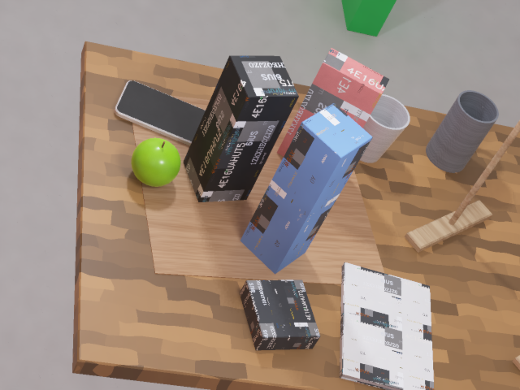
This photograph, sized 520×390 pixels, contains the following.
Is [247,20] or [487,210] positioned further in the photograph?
[247,20]

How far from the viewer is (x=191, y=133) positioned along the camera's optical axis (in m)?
1.704

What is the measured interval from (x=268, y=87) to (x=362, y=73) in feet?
0.572

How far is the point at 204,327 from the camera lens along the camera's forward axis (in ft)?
4.940

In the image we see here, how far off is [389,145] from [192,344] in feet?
1.548

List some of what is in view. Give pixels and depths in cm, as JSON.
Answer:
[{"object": "book", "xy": [385, 331], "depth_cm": 158.7}]

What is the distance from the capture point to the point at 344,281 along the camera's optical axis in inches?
63.77

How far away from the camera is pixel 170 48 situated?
10.402 feet

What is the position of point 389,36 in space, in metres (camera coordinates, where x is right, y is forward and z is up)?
(0.369, 3.520, 0.450)

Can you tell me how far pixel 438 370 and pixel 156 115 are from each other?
1.683ft

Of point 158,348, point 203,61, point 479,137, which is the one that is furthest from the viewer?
point 203,61

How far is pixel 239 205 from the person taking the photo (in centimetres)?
165.8

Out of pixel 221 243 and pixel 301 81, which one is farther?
pixel 301 81

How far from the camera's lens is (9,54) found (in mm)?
2961

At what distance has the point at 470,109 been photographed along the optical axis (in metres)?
1.837

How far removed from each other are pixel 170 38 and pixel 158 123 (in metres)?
1.534

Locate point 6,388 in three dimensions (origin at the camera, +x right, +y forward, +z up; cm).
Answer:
(-48.5, 236.9, -37.1)

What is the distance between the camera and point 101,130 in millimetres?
1664
